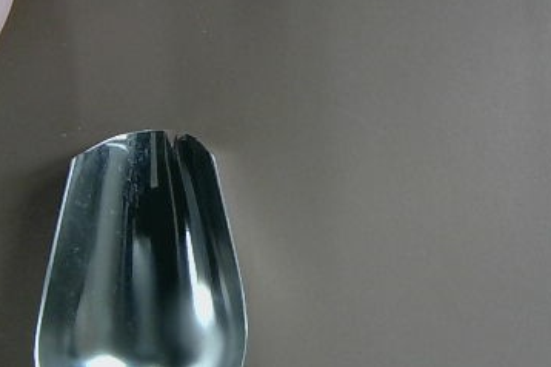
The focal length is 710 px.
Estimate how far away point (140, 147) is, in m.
0.35
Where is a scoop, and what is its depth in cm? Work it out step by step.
Location: (140, 324)
Opposite edges: (45, 284), (246, 319)
Size in pixels = sqrt((246 - 45)^2 + (319 - 284)^2) = 204 px
Real size: about 9.5 cm
Distance = focal length * real size / size in pixels = 710 * 9.5 / 204 = 33.1 cm
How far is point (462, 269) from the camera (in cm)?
36.7
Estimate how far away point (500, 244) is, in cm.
36.8
